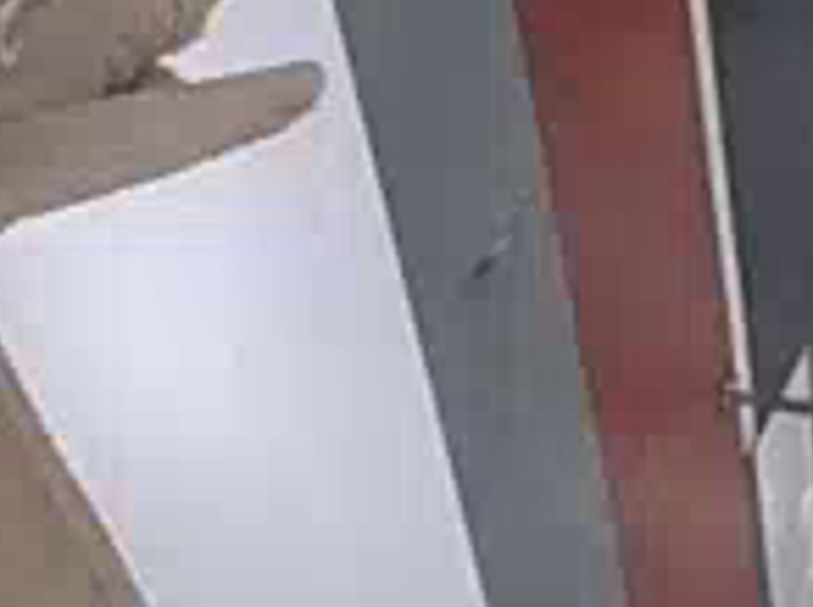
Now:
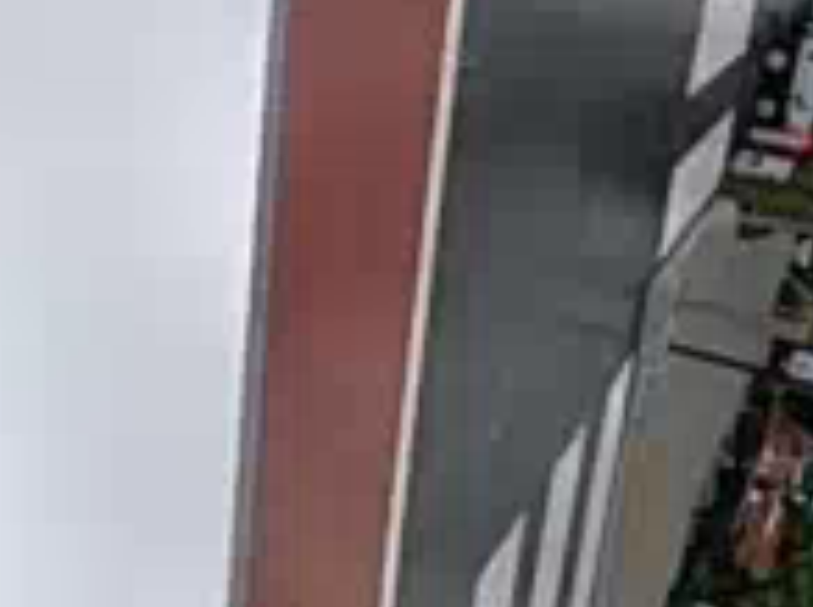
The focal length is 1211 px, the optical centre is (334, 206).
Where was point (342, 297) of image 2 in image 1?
[606, 18]
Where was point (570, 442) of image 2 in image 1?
out of view
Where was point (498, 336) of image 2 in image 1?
[800, 32]
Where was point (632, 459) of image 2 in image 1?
out of view
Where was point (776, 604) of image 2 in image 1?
out of view
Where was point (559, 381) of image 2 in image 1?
out of view
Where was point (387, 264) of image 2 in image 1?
out of view
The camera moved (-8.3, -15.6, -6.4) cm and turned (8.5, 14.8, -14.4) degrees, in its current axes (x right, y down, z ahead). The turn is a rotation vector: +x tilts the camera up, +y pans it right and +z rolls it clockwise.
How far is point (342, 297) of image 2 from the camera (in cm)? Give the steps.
In image 1: (606, 18)
Lens distortion: small
Corrected for the turn = (606, 18) rotated by (-8.5, -14.8, 14.4) degrees = (305, 233)
Shift in y = 233 - 297 = -64 px
Pixels from centre = 233 - 206 = 27 px
Depth = (focal length * move down - pixels from centre * move ahead) / shift = (1211 * (-15.6) - 27 * (-6.4)) / (-64) = (-18891.6 - (-172.8)) / (-64) = -18718.8 / (-64) = 292.5 cm
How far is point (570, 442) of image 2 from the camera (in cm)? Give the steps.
In image 1: out of view, so can't triangulate
Estimated depth ≈ 543.1 cm
